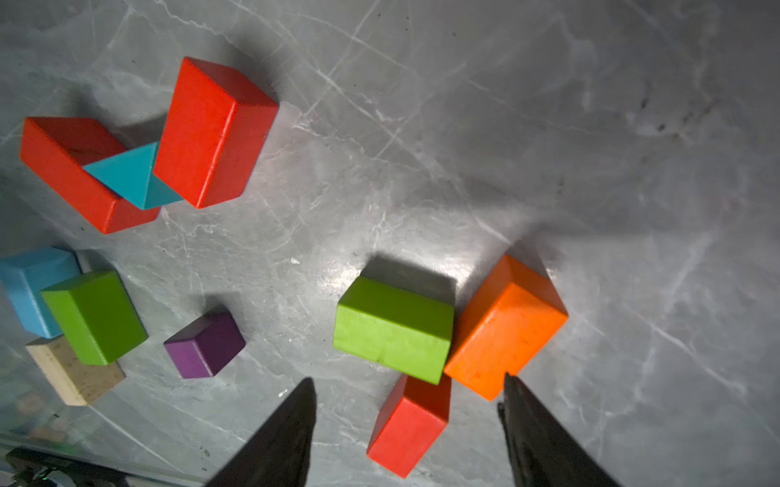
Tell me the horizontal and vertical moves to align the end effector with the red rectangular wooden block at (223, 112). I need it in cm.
Left by 7.9 cm; up by 8.1 cm
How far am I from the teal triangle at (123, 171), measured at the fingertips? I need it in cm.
Around 17.6 cm
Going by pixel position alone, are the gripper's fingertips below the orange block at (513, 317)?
Yes
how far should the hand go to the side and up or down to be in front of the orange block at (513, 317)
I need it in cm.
Right by 5.2 cm; up by 0.3 cm
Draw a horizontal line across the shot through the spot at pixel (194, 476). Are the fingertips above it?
Yes
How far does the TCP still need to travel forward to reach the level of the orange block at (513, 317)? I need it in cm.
Around 3.4 cm
